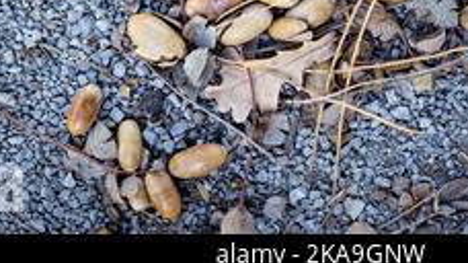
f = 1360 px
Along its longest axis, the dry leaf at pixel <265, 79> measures forty-nine millimetres.
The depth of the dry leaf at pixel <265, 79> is five hundred twenty millimetres.
